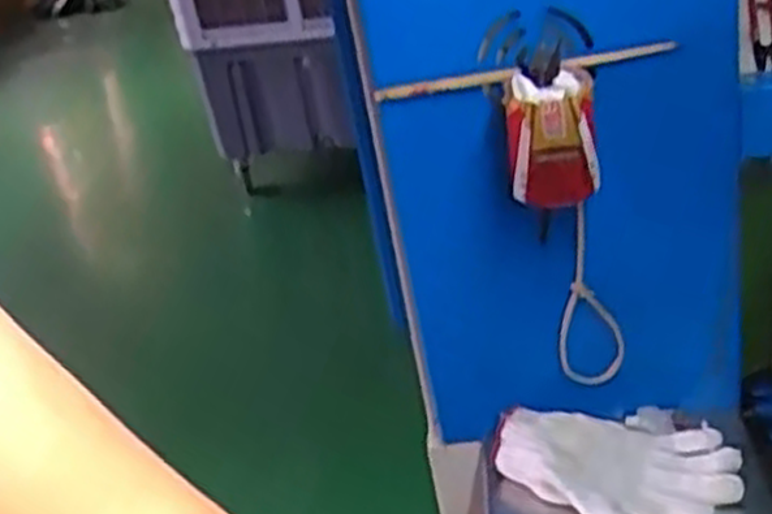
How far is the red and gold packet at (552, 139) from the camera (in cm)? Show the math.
Edges: (562, 70), (574, 206)
True size ~ 10.3 cm
Size in pixels = sqrt((574 - 562)**2 + (206 - 70)**2) = 137 px
Focal length ~ 1000 px
Depth = focal length * true size / size in pixels = 1000 * 10.3 / 137 = 75.2 cm
